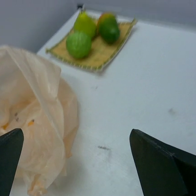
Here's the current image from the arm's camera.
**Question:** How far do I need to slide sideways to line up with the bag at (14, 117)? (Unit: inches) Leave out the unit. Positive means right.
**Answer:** -6.6

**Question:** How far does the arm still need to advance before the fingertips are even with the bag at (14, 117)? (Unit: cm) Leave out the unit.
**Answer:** 21.2

